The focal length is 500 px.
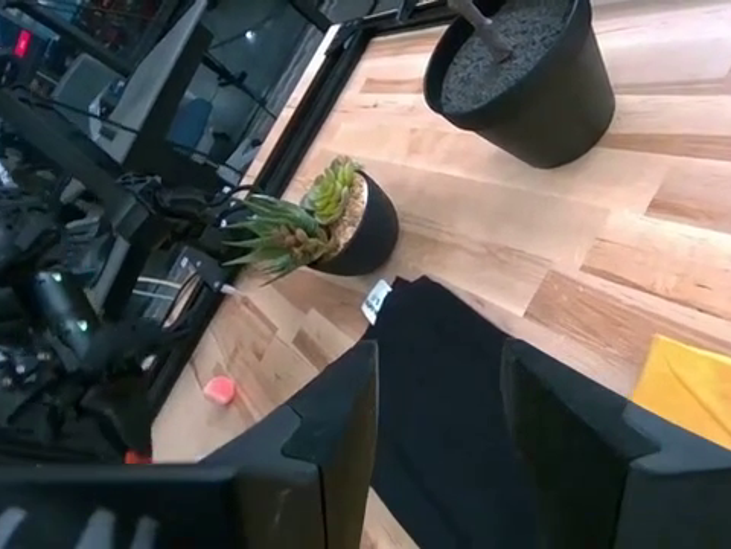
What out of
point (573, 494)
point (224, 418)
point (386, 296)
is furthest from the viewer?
point (224, 418)

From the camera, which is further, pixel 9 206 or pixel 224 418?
pixel 224 418

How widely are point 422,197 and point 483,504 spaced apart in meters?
0.280

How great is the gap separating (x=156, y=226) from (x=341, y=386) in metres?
0.629

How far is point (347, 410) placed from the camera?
0.073 m

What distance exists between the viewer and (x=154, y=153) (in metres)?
1.121

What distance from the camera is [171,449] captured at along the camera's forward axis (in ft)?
2.123

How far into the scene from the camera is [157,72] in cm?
122.3

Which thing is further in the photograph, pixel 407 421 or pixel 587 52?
pixel 407 421

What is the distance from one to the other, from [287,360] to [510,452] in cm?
29.7

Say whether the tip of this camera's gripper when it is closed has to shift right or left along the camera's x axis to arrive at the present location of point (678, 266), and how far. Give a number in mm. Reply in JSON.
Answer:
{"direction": "right", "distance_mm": 161}

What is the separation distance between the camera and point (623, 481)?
0.184 ft

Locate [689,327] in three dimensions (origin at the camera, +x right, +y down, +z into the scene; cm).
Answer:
(17.4, 2.8, 25.3)

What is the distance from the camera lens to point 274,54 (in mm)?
3505

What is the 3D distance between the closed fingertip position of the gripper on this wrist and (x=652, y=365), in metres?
0.193

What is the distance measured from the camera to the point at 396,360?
389mm

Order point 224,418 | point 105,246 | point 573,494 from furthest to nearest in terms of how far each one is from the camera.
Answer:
point 105,246, point 224,418, point 573,494

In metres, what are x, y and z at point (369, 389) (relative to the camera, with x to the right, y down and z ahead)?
(0.001, 0.020, 0.086)

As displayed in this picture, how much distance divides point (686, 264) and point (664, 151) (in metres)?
0.083

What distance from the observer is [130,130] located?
1.139 meters

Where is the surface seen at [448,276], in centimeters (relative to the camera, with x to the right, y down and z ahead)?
(6.9, 0.2, 40.4)

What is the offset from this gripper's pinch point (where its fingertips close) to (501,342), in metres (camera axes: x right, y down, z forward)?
(0.075, 0.027, 0.223)

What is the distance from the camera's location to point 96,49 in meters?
1.675

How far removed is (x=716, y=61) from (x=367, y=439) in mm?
354

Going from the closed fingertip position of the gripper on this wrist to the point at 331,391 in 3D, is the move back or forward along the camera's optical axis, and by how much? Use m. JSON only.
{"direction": "back", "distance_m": 0.028}

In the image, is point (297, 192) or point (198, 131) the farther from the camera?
point (198, 131)

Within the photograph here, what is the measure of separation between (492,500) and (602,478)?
0.251m
